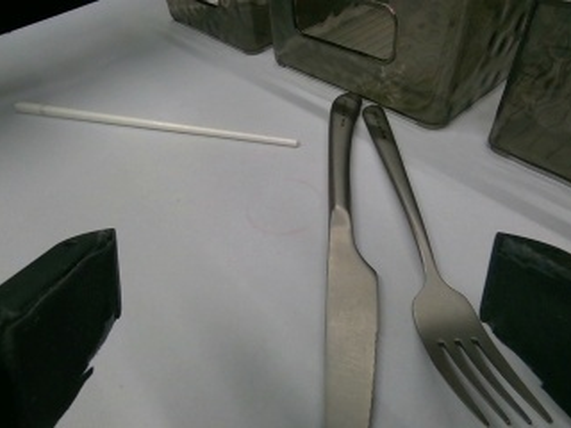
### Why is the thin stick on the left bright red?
It is white, not red.

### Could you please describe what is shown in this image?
A metal knife and fork lie on a pale surface beside a thin white stick, with translucent dark containers behind them and two dark gripper fingers at the edges.

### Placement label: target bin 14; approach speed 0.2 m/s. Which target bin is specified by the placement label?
The placement label specifies target bin 14.

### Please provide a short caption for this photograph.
Cutlery and a white stick

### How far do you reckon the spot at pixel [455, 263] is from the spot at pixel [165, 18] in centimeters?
approx 39.1 centimeters

